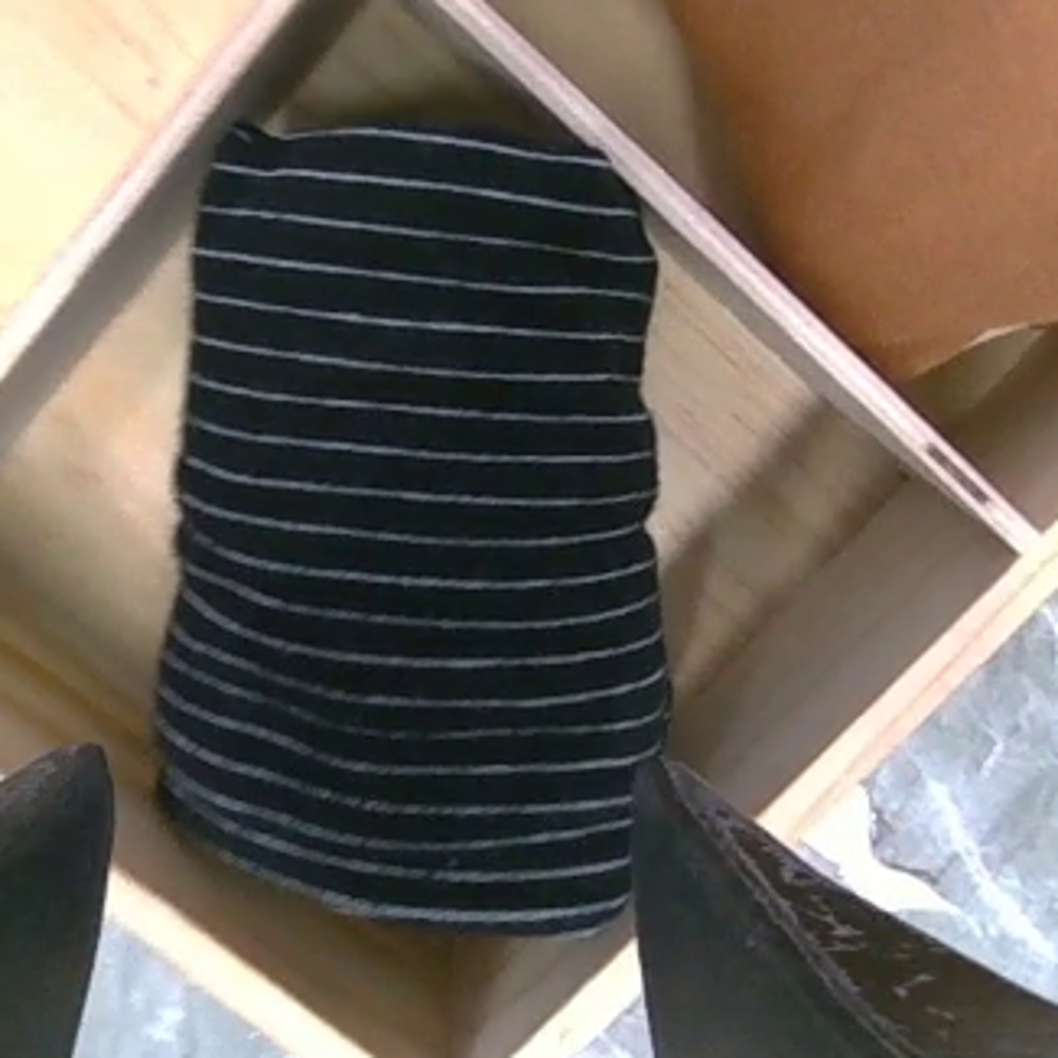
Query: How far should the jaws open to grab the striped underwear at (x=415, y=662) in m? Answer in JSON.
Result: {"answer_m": 0.059}
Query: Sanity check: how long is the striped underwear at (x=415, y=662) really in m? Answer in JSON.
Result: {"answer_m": 0.093}
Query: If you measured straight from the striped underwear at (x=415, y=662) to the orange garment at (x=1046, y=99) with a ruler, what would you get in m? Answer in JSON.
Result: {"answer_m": 0.094}
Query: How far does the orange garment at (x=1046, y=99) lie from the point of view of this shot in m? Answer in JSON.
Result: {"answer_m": 0.154}
